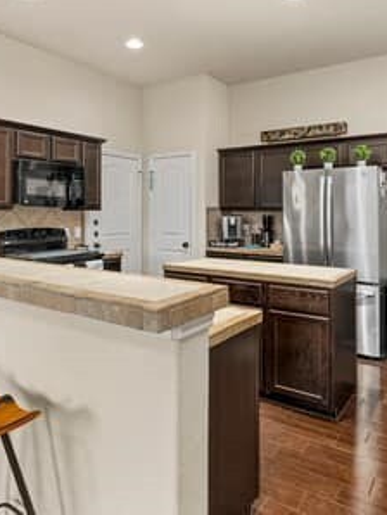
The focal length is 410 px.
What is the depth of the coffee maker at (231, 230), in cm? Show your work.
Edges: (231, 214), (231, 243)
True size ~ 37.4 cm
Apparent size = 243 - 214 = 29 px
Distance from the camera = focal length * true size / apparent size = 410 * 37.4 / 29 = 528.8 cm
